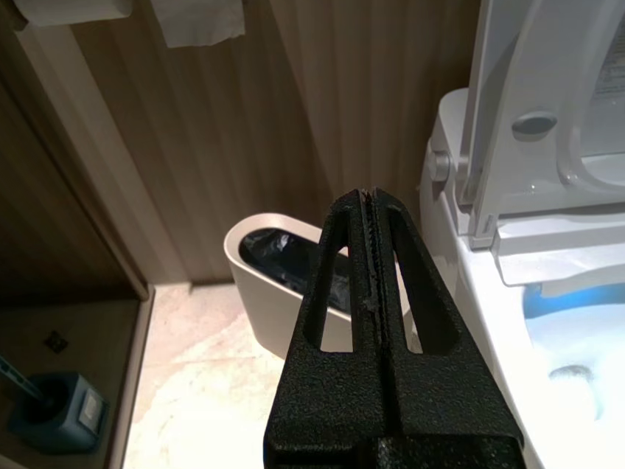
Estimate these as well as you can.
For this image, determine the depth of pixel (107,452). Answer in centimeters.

89.6 cm.

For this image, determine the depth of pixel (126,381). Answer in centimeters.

98.8 cm.

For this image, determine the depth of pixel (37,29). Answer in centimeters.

64.3 cm.

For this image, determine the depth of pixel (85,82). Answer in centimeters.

71.1 cm.

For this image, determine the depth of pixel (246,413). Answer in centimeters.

93.2 cm.

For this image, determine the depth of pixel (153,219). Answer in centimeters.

95.5 cm.

